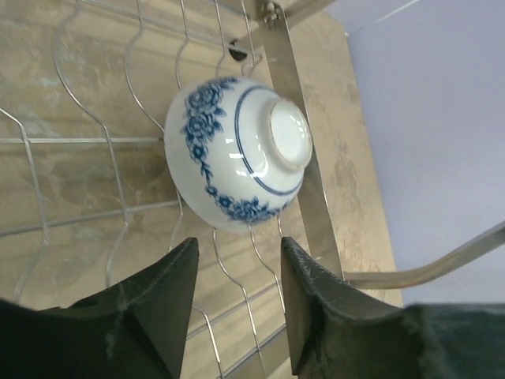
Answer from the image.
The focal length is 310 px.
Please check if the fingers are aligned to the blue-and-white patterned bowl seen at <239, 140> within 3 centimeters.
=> Yes
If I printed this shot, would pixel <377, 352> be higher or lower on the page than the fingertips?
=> In the shot, pixel <377, 352> appears lower than the fingertips.
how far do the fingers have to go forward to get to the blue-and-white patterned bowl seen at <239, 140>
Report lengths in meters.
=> Roughly 0.063 meters ahead of the tips.
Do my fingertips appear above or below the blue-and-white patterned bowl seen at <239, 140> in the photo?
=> The fingertips appear below the blue-and-white patterned bowl seen at <239, 140> in the photo.
